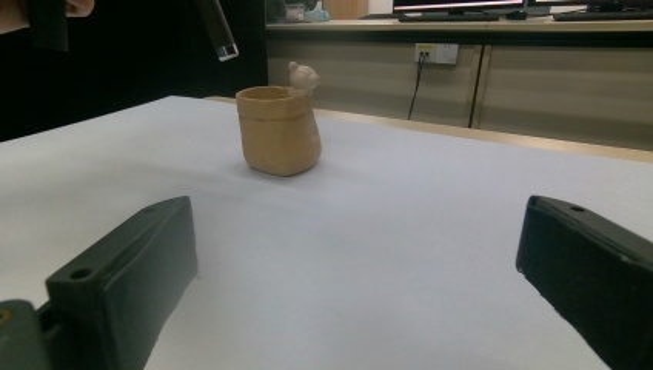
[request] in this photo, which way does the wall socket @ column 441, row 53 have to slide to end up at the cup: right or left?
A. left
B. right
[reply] A
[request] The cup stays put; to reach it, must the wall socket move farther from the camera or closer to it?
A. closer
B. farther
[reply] A
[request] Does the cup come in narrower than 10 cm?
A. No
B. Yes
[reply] B
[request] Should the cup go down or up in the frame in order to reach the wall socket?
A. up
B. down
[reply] A
